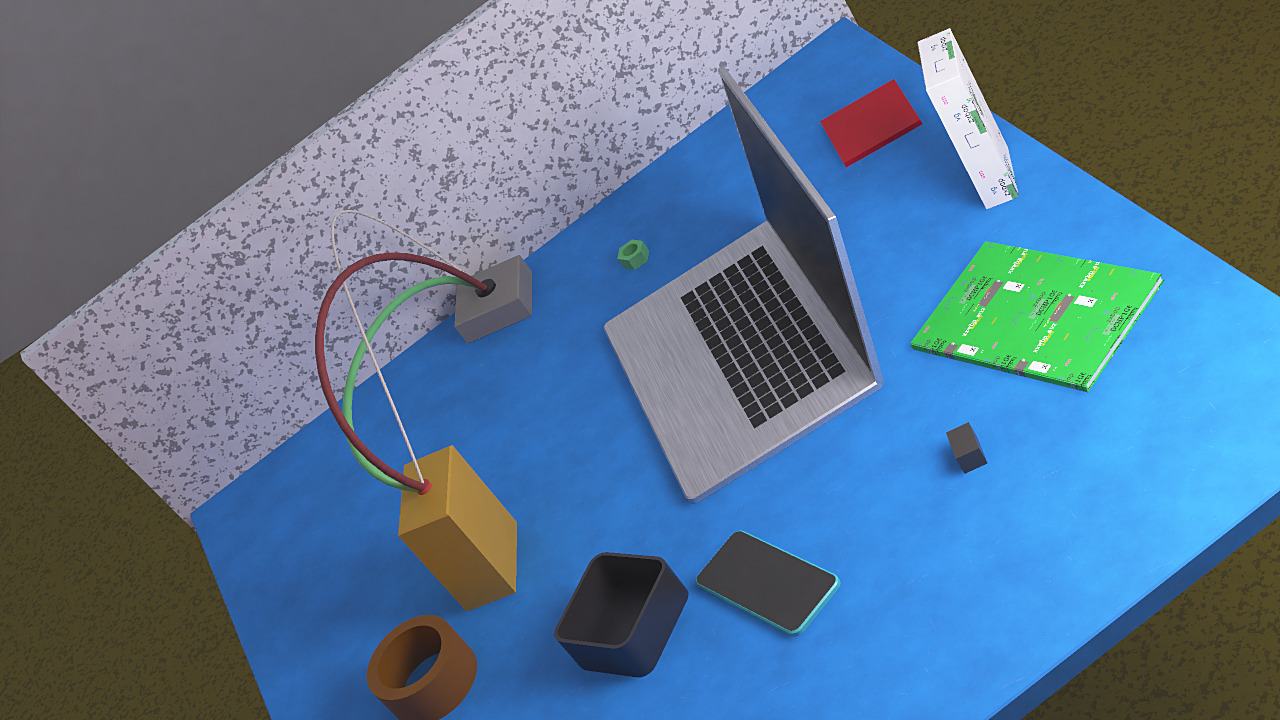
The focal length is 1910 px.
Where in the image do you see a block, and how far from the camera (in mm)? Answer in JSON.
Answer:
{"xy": [966, 448], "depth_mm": 1791}

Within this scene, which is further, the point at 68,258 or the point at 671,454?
the point at 68,258

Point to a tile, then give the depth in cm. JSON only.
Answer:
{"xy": [870, 123], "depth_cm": 223.9}

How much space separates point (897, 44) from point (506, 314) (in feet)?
5.251

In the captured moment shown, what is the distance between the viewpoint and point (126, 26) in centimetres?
419.7

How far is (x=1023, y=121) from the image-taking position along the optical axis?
3.322 meters

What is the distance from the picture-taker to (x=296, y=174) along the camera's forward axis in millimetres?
2233

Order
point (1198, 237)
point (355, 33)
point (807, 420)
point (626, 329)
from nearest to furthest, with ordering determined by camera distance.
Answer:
point (807, 420), point (626, 329), point (1198, 237), point (355, 33)

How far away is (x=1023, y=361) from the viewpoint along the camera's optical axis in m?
1.852

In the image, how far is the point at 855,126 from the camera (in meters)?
2.249

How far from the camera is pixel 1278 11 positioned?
319.4cm

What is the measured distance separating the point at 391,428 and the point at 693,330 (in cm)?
41.5

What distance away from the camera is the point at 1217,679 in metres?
2.390

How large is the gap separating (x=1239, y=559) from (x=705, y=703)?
102.9 cm

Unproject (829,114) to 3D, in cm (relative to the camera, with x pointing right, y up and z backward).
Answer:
(22.9, 29.7, -230.4)

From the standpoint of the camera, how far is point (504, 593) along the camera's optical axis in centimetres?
199.1

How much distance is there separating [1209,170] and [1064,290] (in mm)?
1244

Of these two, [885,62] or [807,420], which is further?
[885,62]

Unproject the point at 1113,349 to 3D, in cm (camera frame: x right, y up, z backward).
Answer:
(45.1, 1.0, -181.5)
